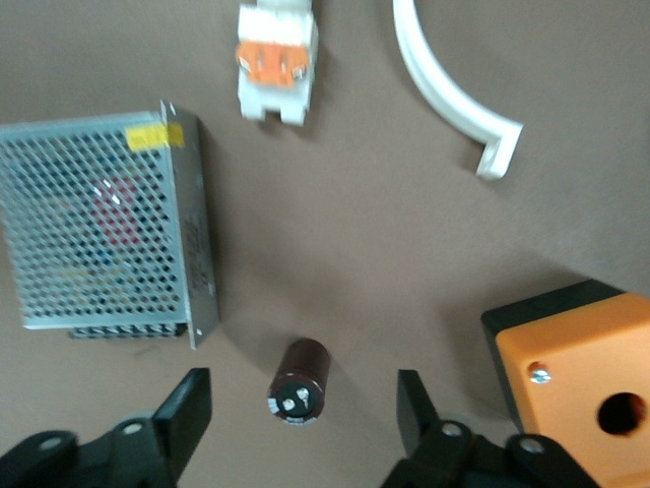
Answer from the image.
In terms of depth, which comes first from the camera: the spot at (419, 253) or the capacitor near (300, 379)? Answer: That would be the capacitor near (300, 379).
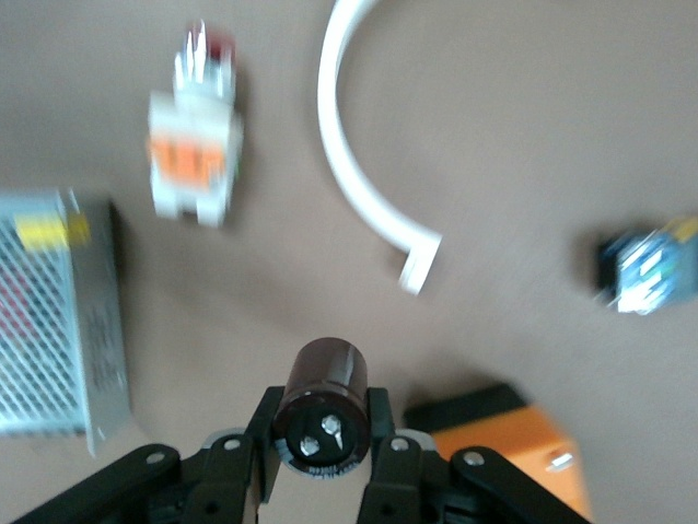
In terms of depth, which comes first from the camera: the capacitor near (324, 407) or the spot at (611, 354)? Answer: That would be the capacitor near (324, 407).
